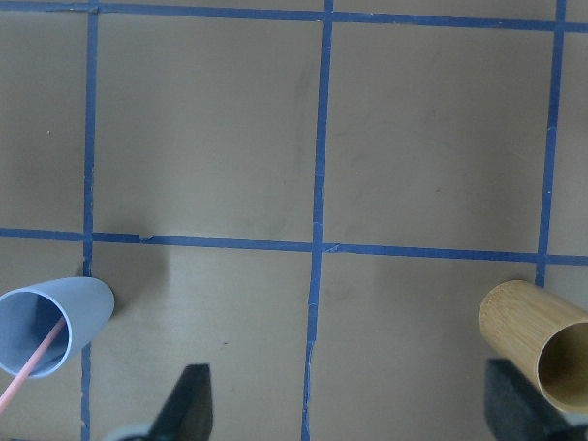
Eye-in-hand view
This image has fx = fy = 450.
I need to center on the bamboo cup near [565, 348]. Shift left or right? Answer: right
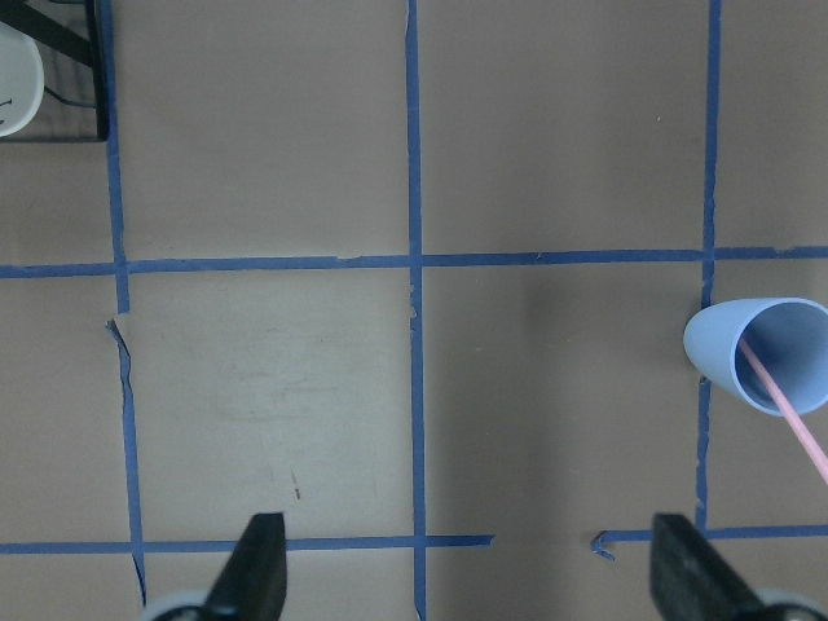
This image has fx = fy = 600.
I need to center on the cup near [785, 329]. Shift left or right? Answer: right
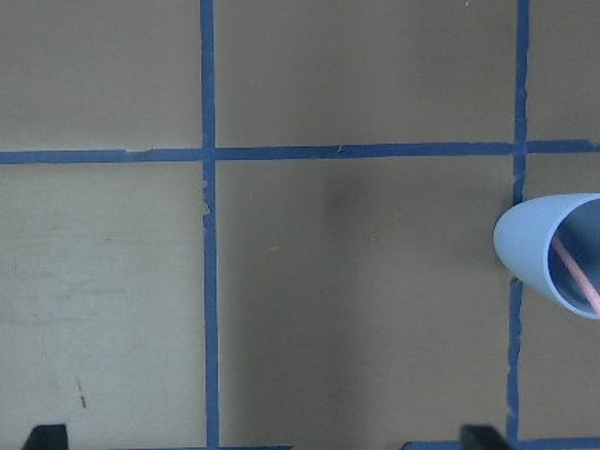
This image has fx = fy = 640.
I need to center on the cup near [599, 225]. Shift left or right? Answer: right
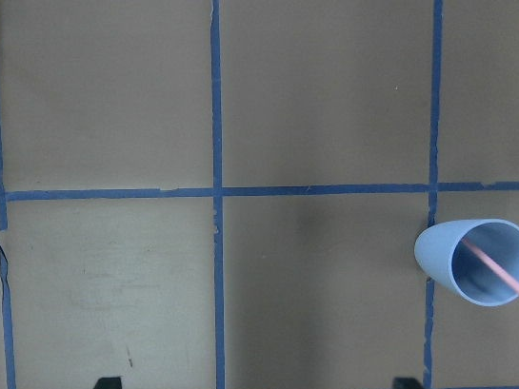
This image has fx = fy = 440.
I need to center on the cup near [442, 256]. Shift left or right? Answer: right
